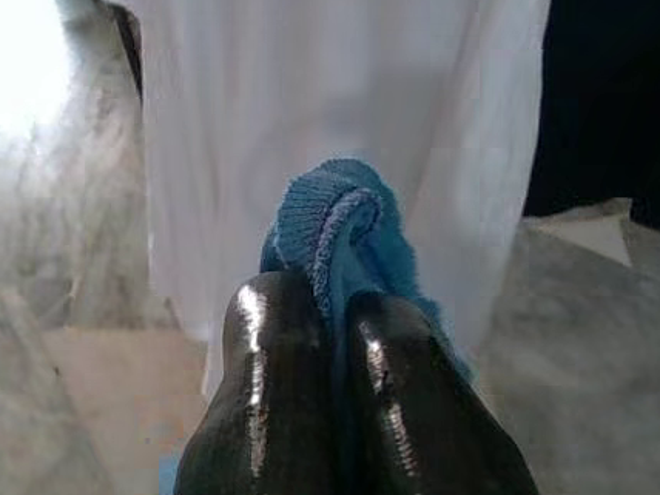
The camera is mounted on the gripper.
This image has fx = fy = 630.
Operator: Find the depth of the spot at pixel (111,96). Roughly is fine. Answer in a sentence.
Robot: It's roughly 125 cm from the lens.
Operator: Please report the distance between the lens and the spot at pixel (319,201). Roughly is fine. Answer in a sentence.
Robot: The spot at pixel (319,201) sits about 10 cm away.
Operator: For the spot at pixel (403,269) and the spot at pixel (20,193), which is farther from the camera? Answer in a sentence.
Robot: That's the spot at pixel (20,193).
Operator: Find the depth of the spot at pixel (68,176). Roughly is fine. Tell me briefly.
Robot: About 110 cm from the camera.
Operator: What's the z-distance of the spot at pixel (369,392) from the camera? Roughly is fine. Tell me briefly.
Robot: 7 cm, roughly.
